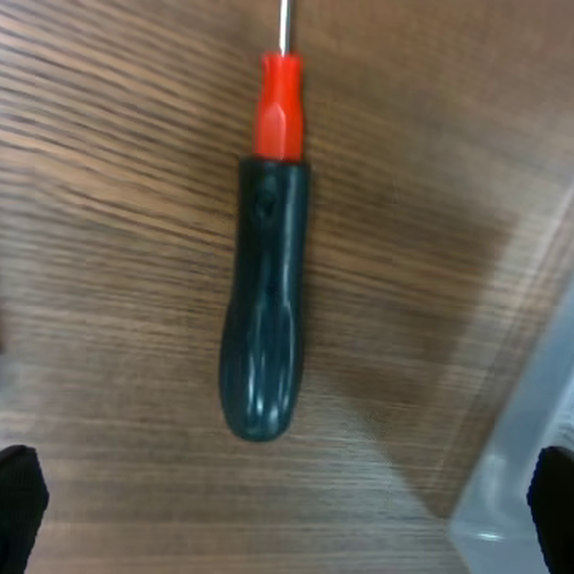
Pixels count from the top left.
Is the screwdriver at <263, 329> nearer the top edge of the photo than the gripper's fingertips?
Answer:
yes
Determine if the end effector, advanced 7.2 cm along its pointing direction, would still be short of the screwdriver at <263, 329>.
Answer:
no
